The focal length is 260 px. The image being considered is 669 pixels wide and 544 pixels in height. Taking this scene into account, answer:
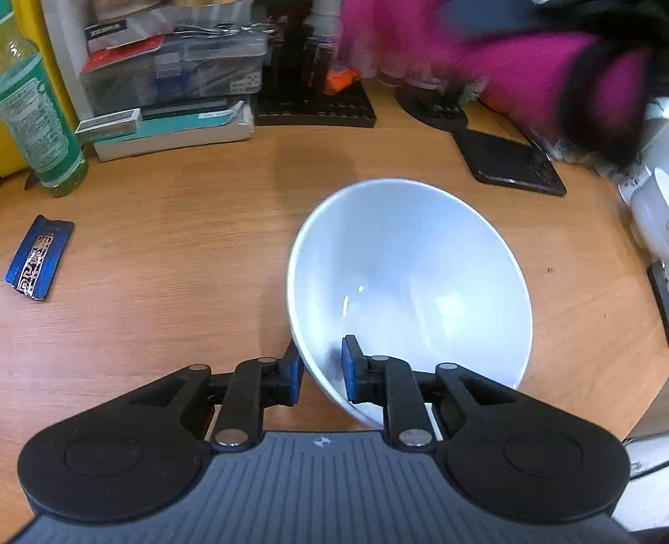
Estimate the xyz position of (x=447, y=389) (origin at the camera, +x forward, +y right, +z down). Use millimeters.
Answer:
(72, 38, 36)

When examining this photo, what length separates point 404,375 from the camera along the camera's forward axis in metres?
0.08

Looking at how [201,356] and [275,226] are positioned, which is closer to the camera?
[201,356]

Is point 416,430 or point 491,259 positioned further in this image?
point 491,259

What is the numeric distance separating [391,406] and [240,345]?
0.12 metres

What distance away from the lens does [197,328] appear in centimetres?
15.3

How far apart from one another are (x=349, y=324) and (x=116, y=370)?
6.68 inches

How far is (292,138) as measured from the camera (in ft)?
0.78

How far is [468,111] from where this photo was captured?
1.132 feet

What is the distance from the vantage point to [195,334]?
0.495 ft

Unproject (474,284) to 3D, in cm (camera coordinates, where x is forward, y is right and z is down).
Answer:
(15.8, 9.8, 0.5)

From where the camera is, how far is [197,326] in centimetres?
15.4

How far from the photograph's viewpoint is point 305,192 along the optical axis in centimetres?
21.2

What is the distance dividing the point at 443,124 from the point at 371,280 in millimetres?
284

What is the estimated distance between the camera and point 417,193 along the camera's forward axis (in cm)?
14.8

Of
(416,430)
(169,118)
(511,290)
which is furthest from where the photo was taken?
(169,118)

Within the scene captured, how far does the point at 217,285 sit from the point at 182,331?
0.134 feet

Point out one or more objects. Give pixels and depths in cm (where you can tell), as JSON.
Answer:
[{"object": "small blue packet", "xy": [40, 257]}, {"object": "wooden desk", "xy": [176, 251], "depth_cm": 17.2}, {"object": "green bottle", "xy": [36, 121]}, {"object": "black grid tray", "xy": [316, 109]}]
